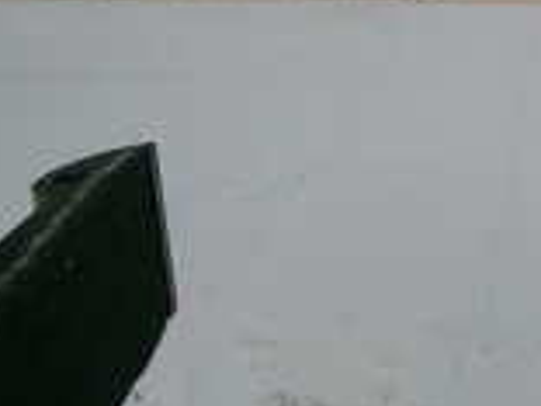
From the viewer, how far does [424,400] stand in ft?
0.617

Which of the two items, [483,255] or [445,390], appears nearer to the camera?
[445,390]

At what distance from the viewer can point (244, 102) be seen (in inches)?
13.52

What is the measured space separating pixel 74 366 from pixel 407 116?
24.8 centimetres

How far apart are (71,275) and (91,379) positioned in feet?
0.037

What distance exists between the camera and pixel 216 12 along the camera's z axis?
452 mm

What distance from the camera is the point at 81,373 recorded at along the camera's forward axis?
80 mm

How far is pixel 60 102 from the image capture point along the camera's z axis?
14.71 inches

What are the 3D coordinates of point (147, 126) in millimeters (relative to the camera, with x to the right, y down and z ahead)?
(-51, -33, 339)

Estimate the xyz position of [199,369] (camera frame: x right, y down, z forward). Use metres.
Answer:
(-0.018, 0.044, 0.213)

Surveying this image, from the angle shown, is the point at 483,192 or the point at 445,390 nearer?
the point at 445,390

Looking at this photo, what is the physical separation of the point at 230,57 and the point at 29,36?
0.138 meters

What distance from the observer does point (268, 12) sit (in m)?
0.440

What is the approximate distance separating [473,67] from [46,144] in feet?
0.618

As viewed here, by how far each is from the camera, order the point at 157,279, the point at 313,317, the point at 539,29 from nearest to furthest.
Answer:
the point at 157,279, the point at 313,317, the point at 539,29

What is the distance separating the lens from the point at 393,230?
0.247 meters

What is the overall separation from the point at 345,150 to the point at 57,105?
0.149m

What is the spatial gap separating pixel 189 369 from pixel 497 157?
0.134 meters

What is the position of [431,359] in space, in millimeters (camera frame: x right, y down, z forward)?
(43, 41, 198)

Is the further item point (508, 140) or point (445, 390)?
point (508, 140)

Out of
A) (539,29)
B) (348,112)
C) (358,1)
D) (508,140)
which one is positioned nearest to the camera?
(508,140)

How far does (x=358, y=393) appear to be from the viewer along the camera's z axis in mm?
195

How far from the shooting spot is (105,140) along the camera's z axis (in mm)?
335
